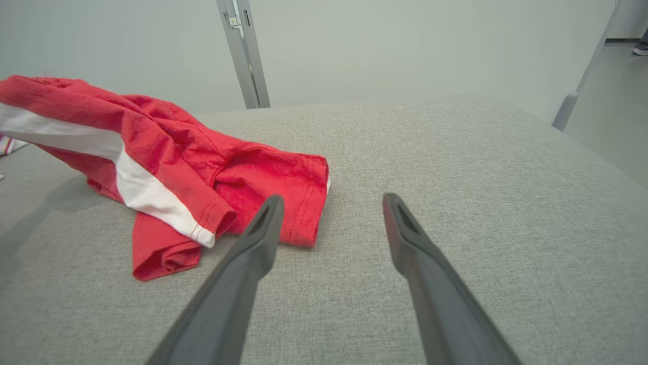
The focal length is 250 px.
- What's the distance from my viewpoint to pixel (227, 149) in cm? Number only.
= 23.1
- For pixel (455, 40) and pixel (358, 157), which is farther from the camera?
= pixel (455, 40)
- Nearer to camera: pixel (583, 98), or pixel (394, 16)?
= pixel (394, 16)
